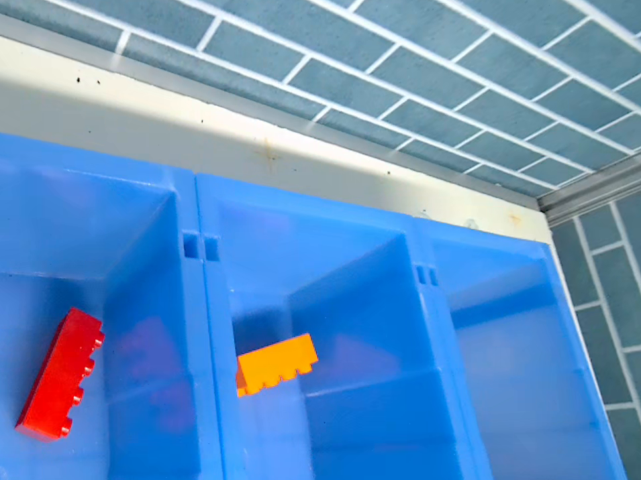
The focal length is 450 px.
In the comparison between the orange brick @ (276, 363) and point (209, 471), the closer to the camera is point (209, 471).
Between the red brick @ (62, 375) and the divider @ (203, 410), the distance is 9.3cm.
The Euclidean distance from point (350, 59) to the orange brick @ (276, 363) measures 27.2cm.
The direct distance between point (55, 477) and point (607, 160) works out to 73.4cm.
From the viewpoint of this photo, the divider @ (203, 410) is 16.6cm away.
The direct distance between point (196, 39) and point (209, 471) works out to 32.3cm.
